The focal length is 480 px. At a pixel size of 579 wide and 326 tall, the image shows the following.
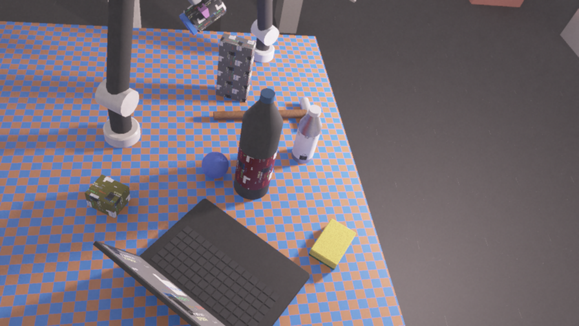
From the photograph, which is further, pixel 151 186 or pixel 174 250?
pixel 151 186

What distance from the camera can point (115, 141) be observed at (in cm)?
118.3

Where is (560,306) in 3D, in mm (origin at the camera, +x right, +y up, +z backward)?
(1204, -636, -2122)

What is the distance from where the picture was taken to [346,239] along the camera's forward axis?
1112mm

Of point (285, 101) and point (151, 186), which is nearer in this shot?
point (151, 186)

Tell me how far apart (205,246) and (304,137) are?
0.362 m

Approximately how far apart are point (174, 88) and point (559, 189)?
2201 mm

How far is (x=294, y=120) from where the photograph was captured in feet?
4.506

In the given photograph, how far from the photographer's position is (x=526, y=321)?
6.704 ft

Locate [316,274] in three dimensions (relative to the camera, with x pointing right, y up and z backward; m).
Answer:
(0.060, -0.250, -1.071)

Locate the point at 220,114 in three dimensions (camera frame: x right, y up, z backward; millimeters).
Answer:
(-188, 133, -1306)

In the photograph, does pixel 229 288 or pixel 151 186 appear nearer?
pixel 229 288

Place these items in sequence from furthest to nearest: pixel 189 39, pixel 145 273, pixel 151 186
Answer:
pixel 189 39 → pixel 151 186 → pixel 145 273

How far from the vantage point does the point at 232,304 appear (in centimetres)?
98.1

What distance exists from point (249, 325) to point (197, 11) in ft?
2.714

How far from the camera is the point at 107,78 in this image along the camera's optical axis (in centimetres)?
107.9

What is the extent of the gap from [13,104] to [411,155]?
6.288ft

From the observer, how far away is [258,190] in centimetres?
114.6

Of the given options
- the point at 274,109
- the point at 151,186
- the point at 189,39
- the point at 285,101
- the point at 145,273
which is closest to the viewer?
the point at 145,273

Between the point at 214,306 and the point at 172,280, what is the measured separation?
10.5 centimetres

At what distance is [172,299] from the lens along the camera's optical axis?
0.819 meters

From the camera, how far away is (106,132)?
1.184 meters

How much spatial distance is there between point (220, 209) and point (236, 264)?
0.477 feet
